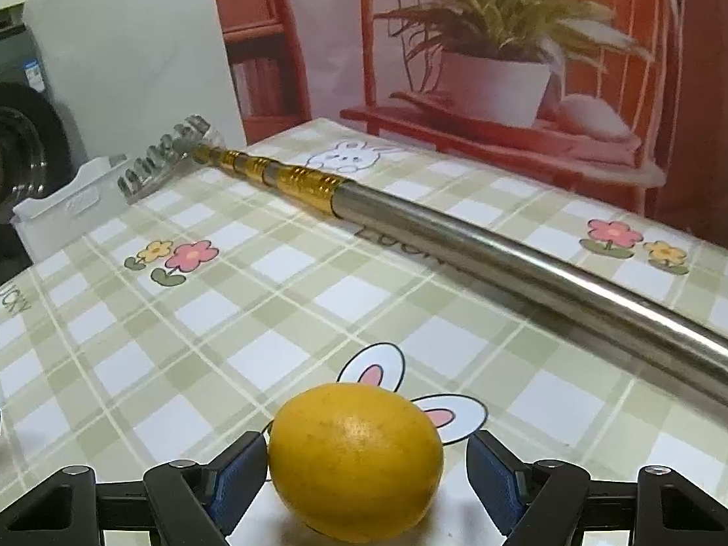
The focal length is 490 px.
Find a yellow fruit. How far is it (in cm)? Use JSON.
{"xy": [355, 454], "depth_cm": 14.6}
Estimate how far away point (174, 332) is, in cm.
28.3
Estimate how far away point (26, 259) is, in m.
1.050
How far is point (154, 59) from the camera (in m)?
1.125
